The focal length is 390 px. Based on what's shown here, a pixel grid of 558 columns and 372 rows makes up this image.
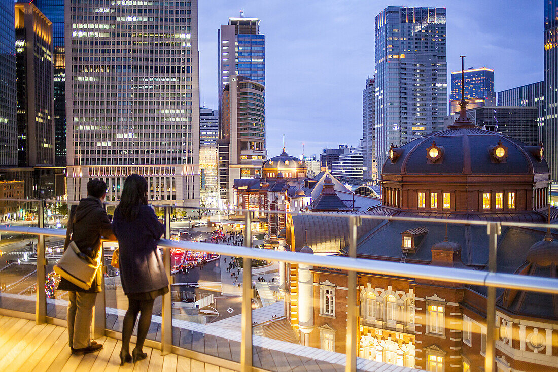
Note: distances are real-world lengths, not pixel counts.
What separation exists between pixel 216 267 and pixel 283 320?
3.72 ft

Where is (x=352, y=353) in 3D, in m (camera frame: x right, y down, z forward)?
(0.71, 1.60, 3.72)

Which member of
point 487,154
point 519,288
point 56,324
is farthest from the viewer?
point 487,154

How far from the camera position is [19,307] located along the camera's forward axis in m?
6.06

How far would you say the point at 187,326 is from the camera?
4918 millimetres

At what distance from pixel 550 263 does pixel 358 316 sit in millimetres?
2973

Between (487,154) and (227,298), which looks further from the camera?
(487,154)

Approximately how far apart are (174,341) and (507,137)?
2633 centimetres

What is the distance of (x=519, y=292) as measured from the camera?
3596 millimetres

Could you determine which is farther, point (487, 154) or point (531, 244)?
point (487, 154)

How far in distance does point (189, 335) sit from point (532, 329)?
12.2 feet

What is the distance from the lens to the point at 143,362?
452 cm

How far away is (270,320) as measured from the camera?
14.6ft

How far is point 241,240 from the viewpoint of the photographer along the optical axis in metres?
4.19

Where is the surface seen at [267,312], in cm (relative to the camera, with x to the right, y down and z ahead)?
(-16, 168, 515)

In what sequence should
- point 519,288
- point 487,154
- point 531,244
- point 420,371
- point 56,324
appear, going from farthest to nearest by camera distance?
point 487,154 > point 531,244 > point 56,324 > point 420,371 > point 519,288

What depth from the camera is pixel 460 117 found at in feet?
88.7

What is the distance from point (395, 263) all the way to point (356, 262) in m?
0.36

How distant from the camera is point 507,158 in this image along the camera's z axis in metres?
23.3

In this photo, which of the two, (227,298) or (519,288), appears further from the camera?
(227,298)

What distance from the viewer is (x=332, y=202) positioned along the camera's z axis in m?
30.3

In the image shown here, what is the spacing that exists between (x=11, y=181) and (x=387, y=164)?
8053cm

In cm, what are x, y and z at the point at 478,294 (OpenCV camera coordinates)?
(194, 105, 378)
